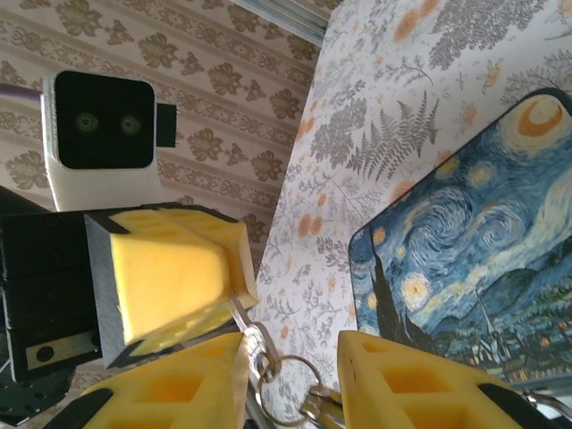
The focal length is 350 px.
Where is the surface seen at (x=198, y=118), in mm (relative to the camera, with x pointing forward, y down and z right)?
(698, -192, -180)

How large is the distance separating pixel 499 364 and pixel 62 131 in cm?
21.7

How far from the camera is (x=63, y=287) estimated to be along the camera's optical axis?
143 millimetres

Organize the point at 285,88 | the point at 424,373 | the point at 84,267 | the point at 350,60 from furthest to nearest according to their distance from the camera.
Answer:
1. the point at 285,88
2. the point at 350,60
3. the point at 84,267
4. the point at 424,373

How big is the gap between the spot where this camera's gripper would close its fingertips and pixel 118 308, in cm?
5.6

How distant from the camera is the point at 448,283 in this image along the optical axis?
0.19 metres

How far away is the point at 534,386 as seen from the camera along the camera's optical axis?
0.14m

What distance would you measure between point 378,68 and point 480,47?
0.565ft

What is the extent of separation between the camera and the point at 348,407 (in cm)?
8.1

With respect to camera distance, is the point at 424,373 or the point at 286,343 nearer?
the point at 424,373

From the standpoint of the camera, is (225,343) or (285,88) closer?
(225,343)

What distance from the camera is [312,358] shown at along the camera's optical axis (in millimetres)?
431

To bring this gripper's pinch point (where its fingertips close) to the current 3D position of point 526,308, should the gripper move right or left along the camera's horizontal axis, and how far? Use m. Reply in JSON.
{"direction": "right", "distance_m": 0.103}

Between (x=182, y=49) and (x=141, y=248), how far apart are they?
0.68 m

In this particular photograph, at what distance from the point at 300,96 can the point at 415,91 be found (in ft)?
1.40

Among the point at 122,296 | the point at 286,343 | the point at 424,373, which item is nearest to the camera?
the point at 424,373

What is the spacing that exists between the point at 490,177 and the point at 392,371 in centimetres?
15.2

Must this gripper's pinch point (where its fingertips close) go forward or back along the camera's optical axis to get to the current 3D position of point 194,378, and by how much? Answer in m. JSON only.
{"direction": "back", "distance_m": 0.022}

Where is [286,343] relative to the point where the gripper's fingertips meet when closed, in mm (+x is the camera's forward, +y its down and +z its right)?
(409, 151, -4)

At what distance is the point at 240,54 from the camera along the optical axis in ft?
2.37

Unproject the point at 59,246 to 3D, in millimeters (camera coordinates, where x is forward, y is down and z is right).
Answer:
(142, 13, -94)

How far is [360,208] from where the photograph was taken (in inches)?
16.68

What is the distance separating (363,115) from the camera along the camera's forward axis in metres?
0.48

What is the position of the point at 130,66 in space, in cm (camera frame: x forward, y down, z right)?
(64.5, -27.5, -29.6)

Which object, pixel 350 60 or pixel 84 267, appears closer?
pixel 84 267

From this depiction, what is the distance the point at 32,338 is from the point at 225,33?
2.322 feet

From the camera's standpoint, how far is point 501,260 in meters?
0.17
